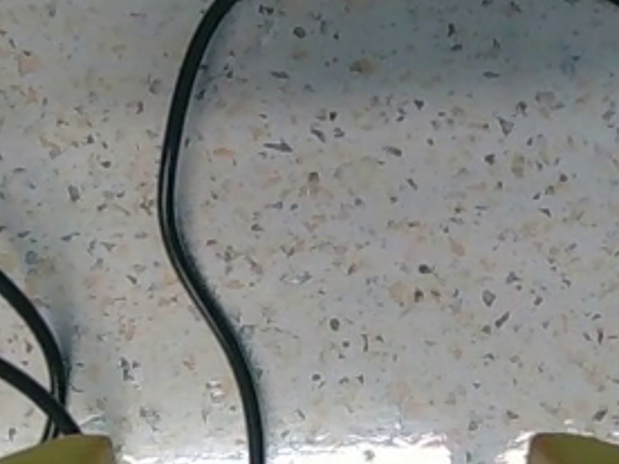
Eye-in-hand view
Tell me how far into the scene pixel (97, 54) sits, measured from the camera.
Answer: approximately 0.169 metres
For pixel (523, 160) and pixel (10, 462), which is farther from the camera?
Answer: pixel (523, 160)
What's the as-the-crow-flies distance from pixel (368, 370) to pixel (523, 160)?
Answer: approximately 0.053 metres
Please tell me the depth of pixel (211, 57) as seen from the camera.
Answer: approximately 0.169 metres
